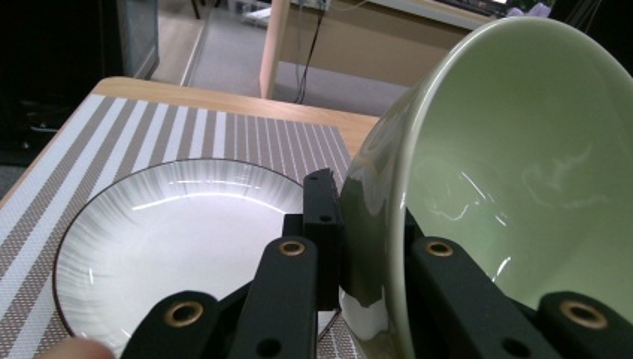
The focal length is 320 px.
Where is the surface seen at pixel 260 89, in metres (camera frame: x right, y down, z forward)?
(-0.340, -0.561, 2.021)

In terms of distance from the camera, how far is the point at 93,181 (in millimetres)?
267

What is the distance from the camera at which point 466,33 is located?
5.282 ft

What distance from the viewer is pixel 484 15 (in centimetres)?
168.5

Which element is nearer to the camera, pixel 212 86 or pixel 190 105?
pixel 190 105

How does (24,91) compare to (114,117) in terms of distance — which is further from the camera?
(24,91)

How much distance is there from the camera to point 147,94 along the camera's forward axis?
39.4cm

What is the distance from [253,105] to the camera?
17.49 inches

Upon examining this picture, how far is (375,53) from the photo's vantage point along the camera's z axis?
1.595m

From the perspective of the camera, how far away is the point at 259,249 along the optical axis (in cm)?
25.1

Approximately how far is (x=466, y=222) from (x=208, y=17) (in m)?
3.376

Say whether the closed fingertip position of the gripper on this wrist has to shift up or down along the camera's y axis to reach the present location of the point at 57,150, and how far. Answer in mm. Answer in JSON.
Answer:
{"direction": "up", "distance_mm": 32}

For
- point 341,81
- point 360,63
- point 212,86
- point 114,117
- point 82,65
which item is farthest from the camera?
point 341,81

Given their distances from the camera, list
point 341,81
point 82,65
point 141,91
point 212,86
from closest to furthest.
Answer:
1. point 141,91
2. point 82,65
3. point 212,86
4. point 341,81

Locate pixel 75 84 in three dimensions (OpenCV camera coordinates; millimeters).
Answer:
(-863, -339, 1155)

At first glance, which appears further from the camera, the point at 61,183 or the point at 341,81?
the point at 341,81

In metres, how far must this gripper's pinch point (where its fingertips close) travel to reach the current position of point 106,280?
0.171

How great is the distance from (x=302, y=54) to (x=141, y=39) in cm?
72.5

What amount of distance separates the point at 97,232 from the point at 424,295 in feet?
0.726

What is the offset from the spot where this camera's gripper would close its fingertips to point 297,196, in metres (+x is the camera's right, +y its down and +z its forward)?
(-0.025, 0.009, 0.166)

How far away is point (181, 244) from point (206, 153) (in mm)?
124

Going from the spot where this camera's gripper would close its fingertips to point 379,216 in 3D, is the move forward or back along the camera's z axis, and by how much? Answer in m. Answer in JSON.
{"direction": "back", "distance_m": 0.040}

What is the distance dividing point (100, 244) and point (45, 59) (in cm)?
123.0

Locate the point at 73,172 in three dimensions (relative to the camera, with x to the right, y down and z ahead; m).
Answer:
(-0.203, -0.005, 0.269)

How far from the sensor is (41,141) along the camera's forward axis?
1159 millimetres

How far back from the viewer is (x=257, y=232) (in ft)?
0.859

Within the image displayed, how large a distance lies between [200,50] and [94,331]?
2476mm
